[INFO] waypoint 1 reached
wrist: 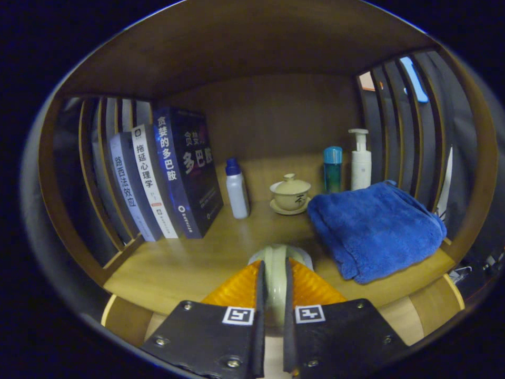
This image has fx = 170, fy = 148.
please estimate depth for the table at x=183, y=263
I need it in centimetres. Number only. 23.1
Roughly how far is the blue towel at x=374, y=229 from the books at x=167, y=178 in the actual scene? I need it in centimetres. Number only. 31.0
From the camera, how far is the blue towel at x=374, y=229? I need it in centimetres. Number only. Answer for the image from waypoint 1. 15.6
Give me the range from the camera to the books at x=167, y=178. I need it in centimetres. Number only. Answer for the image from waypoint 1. 26.2
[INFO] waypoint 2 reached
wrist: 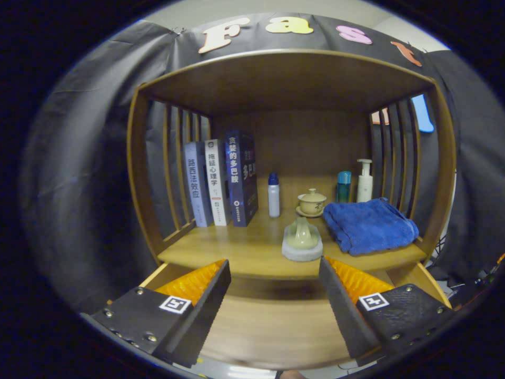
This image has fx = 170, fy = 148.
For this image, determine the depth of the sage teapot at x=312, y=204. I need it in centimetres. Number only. 42.3
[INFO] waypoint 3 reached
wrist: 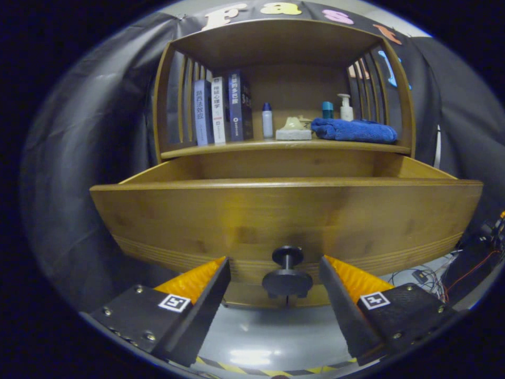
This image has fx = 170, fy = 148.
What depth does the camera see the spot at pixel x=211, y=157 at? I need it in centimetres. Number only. 45.5
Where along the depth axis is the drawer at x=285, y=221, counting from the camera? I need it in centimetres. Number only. 12.2
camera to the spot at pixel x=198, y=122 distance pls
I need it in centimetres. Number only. 45.7
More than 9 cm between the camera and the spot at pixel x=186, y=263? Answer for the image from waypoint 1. yes
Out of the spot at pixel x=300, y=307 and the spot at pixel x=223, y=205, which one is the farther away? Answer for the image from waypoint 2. spot at pixel x=223, y=205
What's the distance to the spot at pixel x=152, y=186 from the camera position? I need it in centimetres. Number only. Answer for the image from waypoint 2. 62.9
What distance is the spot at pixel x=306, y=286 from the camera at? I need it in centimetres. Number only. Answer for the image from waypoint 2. 32.2
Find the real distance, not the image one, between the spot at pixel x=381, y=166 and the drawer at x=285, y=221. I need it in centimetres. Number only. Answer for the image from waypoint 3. 37.9
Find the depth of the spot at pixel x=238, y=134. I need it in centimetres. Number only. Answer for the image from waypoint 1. 38.0
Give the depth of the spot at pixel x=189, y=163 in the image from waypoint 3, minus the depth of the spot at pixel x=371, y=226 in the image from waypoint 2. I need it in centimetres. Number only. 15.2
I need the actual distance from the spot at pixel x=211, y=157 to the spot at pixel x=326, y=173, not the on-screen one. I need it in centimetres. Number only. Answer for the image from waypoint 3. 30.9
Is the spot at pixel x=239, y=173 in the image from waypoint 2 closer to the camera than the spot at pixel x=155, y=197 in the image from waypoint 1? no
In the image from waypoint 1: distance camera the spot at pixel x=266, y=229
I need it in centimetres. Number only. 29.6
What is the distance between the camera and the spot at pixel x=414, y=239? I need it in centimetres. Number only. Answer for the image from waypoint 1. 12.3
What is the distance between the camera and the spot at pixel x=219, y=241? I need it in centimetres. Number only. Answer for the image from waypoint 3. 14.0
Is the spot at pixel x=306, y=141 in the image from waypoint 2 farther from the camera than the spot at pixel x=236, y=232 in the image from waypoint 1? yes
